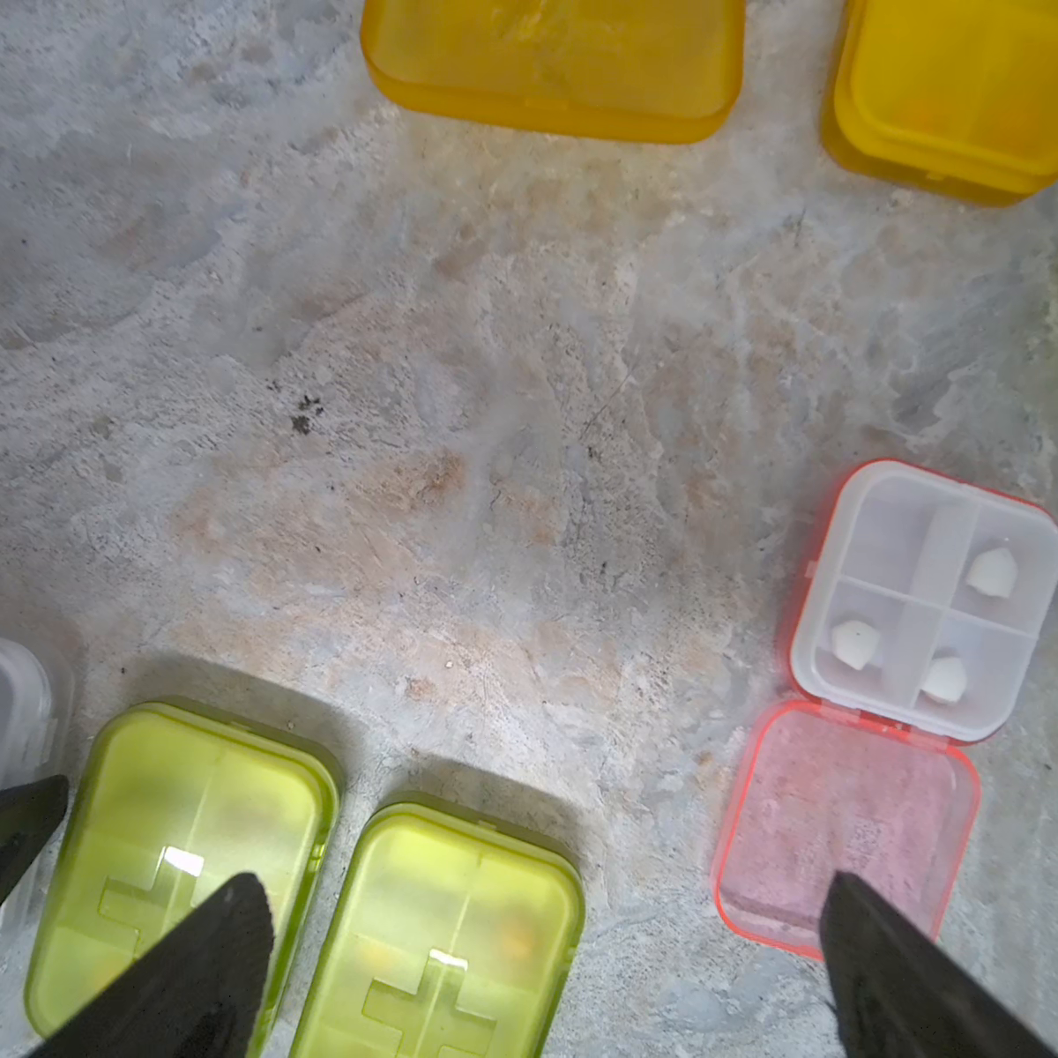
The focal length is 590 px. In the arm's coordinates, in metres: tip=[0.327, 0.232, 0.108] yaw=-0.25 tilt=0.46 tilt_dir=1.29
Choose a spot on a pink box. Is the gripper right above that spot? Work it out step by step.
Pink box: pixel (923, 594)
Where the gripper would land: (533, 728)
Gap right in the image ~ 0.117 m
Gap up in the image ~ 0.041 m
Image right, in the arm's axes = (cos(yaw), sin(yaw)) = (cos(-0.25), sin(-0.25)) = (0.969, -0.247)
Image up, in the arm's axes = (-sin(yaw), cos(yaw)) = (0.247, 0.969)
Move = gap right * image right + gap up * image up = 0.117 * (0.969, -0.247) + 0.041 * (0.247, 0.969) = (0.123, 0.011) m
Goal = tip + move = (0.327, 0.232) + (0.123, 0.011) = (0.450, 0.243) m
Length of the move = sqrt(0.123**2 + 0.011**2) = 0.123 m
Lined up (within 0.02 m)? 0.123 >= 0.02, so no
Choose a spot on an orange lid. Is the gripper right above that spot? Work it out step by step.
Orange lid: pixel (554, 63)
Where the gripper would land: (533, 728)
Gap right in the image ~ 0.004 m
Gap up in the image ~ 0.175 m
Image right, in the arm's axes = (cos(yaw), sin(yaw)) = (cos(-0.25), sin(-0.25)) = (0.969, -0.247)
Image up, in the arm's axes = (-sin(yaw), cos(yaw)) = (0.247, 0.969)
Move = gap right * image right + gap up * image up = 0.004 * (0.969, -0.247) + 0.175 * (0.247, 0.969) = (0.047, 0.169) m
Goal = tip + move = (0.327, 0.232) + (0.047, 0.169) = (0.374, 0.401) m
Length of the move = sqrt(0.047**2 + 0.169**2) = 0.175 m
Lined up (within 0.02 m)? 0.175 >= 0.02, so no
